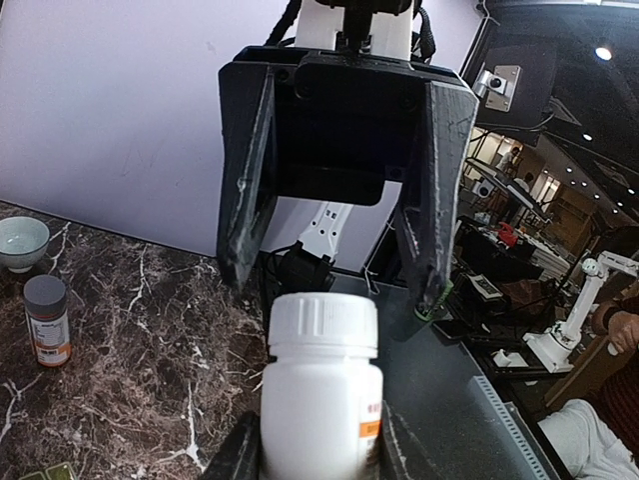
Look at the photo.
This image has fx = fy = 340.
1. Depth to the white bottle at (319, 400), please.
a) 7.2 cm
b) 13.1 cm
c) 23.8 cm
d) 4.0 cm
a
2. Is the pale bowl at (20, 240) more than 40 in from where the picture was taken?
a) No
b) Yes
a
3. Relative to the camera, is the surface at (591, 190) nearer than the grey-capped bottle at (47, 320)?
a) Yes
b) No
b
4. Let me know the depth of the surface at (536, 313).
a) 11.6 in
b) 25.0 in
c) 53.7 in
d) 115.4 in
d
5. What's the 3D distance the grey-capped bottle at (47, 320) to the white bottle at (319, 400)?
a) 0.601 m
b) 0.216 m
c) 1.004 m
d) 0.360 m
d
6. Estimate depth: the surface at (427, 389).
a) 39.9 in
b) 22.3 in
b
